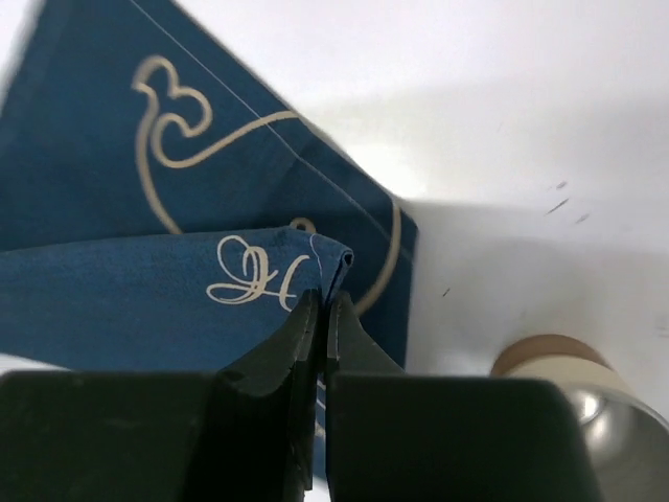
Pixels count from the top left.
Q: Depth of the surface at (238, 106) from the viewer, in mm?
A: 278 mm
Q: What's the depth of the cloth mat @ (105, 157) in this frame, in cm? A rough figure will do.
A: 31 cm
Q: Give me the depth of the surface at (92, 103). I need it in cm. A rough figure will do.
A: 30 cm
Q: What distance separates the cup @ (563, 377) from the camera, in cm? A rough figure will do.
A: 18 cm
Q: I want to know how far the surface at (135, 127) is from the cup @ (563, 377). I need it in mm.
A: 313 mm
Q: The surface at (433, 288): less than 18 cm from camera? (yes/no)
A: no
